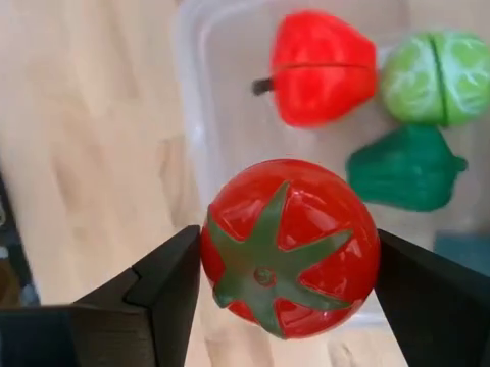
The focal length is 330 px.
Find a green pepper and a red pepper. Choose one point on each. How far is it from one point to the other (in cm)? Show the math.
Green pepper: pixel (403, 169), depth ≈ 16.2 cm
Red pepper: pixel (322, 81), depth ≈ 15.9 cm
Gap across the image ≈ 5.9 cm
Depth gap = 16.2 − 15.9 = 0.3 cm
Distance = √(gap across the image² + depth gap²) = √(5.9² + 0.3²) = 5.9 cm
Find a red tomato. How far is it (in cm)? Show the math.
Location: (290, 243)
Edges: (210, 204), (371, 289)
Apparent span = √((371 − 210)² + (289 − 204)²) = 182 px
Real span ≈ 4.9 cm
Distance from the camera = focal length × real span ÷ apparent span = 330 × 4.9 ÷ 182 = 8.9 cm
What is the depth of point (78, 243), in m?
0.274
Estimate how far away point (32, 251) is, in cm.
28.7
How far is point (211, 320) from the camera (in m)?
0.253
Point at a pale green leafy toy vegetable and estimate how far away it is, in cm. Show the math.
Location: (440, 71)
Edges: (436, 125), (443, 31)
Apparent span = √((443 − 436)² + (125 − 31)²) = 94 px
Real span ≈ 4.4 cm
Distance from the camera = focal length × real span ÷ apparent span = 330 × 4.4 ÷ 94 = 15.4 cm
